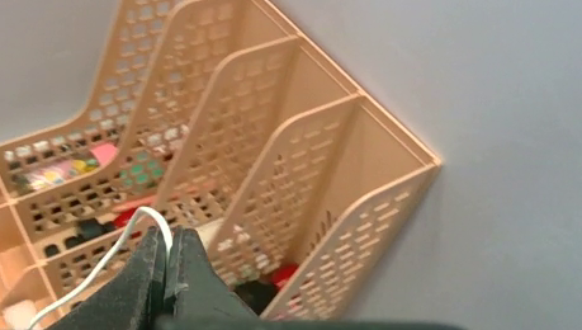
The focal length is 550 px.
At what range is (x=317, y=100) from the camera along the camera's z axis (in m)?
0.491

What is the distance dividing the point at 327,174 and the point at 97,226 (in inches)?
10.11

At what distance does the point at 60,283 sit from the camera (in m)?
0.519

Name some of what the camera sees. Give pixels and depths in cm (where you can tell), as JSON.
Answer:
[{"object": "thin whitish cable", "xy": [91, 278]}, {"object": "peach slotted file rack", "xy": [231, 119], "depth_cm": 50.9}]

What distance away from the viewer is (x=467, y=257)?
0.428m

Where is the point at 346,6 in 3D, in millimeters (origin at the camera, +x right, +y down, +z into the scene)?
(42, -123, 444)

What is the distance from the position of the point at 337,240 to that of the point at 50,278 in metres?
0.284

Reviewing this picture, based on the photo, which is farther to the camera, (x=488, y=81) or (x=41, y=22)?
(x=41, y=22)

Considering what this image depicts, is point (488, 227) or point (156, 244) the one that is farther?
point (488, 227)

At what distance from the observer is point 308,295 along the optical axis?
18.48 inches

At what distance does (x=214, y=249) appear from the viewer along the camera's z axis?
0.486 m

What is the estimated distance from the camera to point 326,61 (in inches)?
18.47

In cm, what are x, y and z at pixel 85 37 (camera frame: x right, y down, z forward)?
(-24.9, -15.5, 63.8)

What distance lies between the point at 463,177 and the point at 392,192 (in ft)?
0.168

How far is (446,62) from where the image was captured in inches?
15.21

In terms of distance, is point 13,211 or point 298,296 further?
point 13,211

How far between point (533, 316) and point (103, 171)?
1.363 ft

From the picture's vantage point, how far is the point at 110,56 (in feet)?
1.853
